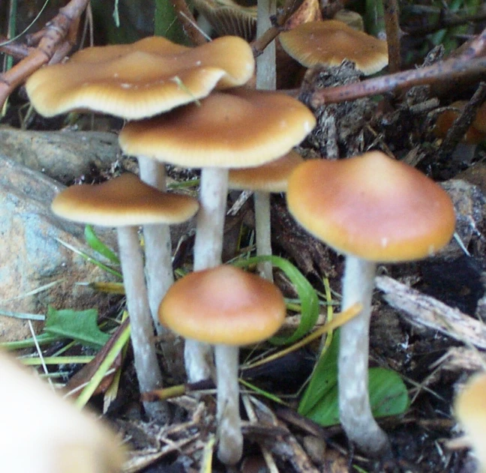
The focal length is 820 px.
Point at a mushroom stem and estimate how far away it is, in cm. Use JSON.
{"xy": [208, 255], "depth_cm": 19.2}
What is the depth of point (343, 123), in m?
0.249
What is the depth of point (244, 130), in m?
0.170
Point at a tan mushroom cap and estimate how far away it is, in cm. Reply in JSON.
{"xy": [141, 76], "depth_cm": 17.3}
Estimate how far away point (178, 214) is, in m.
0.174
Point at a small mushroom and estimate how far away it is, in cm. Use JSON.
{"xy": [367, 237], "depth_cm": 15.1}
